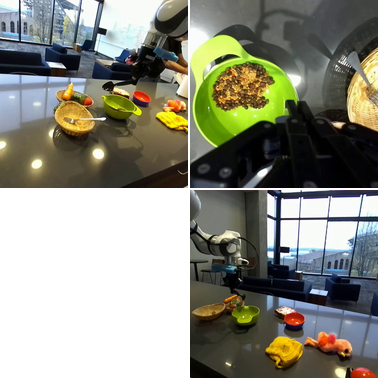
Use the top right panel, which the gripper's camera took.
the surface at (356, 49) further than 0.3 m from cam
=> yes
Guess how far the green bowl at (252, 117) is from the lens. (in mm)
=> about 427 mm
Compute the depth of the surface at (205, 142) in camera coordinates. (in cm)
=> about 44.3 cm
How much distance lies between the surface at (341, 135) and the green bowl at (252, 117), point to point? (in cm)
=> about 33.7 cm
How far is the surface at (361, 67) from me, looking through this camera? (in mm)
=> about 379 mm
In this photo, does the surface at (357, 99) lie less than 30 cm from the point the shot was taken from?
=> no
